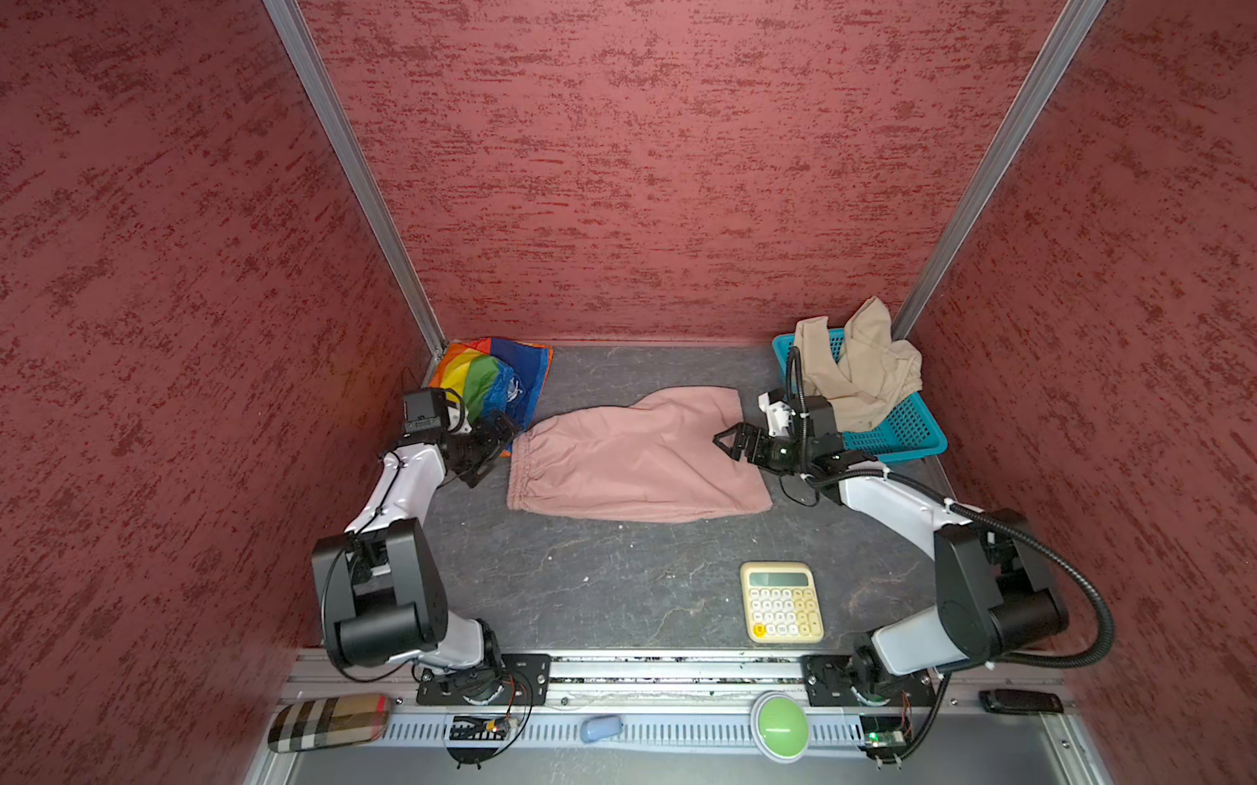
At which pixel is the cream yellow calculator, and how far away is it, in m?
(780, 600), 0.821 m
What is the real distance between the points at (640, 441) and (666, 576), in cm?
29.0
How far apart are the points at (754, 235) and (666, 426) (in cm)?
46.0
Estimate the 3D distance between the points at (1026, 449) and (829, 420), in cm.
41.8
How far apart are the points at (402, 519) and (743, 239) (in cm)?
86.1
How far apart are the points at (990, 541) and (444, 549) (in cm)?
85.1
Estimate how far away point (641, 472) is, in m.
0.990
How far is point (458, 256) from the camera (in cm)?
108.3
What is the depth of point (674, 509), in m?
0.922
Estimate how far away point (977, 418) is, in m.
0.970
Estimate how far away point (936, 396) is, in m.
1.102
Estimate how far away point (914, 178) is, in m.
0.943
